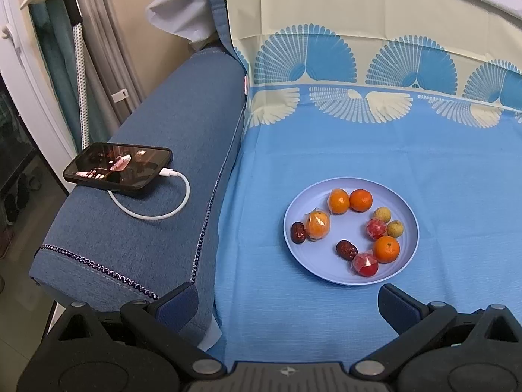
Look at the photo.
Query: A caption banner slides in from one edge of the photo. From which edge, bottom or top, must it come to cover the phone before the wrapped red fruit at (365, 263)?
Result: top
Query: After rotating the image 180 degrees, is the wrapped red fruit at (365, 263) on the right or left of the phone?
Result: left
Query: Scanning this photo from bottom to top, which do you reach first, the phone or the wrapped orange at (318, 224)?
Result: the wrapped orange
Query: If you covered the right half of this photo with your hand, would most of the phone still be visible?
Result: yes
